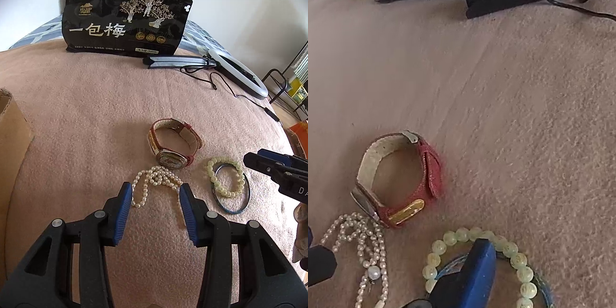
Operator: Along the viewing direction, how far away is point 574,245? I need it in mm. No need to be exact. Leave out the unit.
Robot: 144
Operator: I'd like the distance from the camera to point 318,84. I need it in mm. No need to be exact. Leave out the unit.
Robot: 331
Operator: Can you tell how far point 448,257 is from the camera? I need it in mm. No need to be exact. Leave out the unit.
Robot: 168
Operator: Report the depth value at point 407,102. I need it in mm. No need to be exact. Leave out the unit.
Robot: 248
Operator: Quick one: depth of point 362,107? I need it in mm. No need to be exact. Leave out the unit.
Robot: 271
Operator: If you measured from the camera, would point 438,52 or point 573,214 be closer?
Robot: point 573,214
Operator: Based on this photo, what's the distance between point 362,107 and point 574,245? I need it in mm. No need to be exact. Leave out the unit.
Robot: 206
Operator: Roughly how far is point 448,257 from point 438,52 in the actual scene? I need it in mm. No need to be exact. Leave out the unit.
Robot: 172
